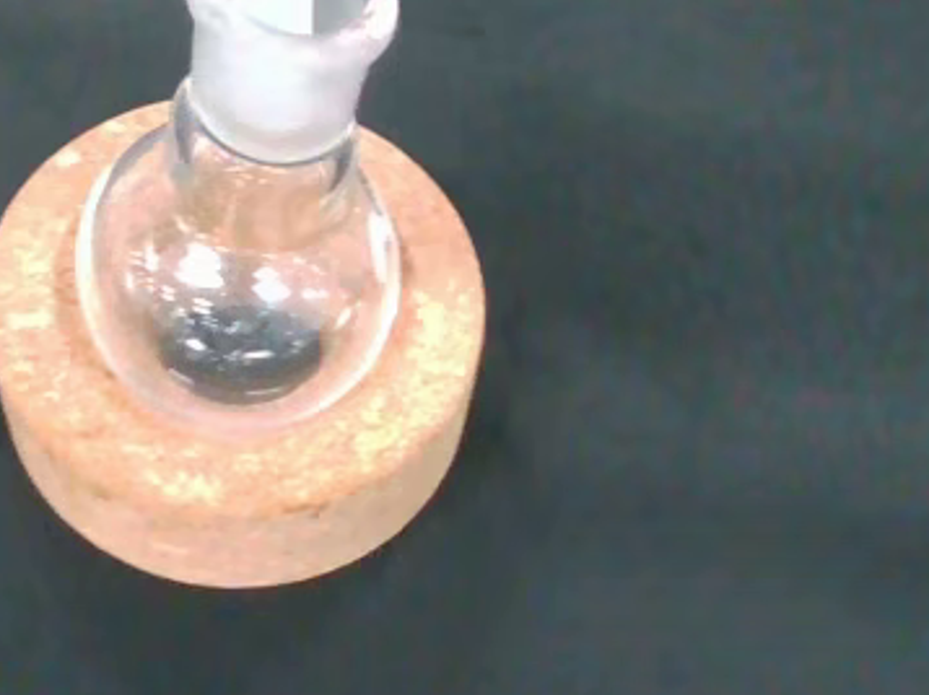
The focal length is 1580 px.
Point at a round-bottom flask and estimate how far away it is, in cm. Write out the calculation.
Position in the image: (237, 239)
Edges: (100, 182), (362, 177)
Size in pixels = √((362 - 100)² + (182 - 177)²) = 262 px
True size ≈ 3.8 cm
Depth = focal length · true size / size in pixels = 1580 · 3.8 / 262 = 22.9 cm
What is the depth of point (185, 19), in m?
0.302
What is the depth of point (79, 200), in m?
0.244
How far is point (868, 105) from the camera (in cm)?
31.2
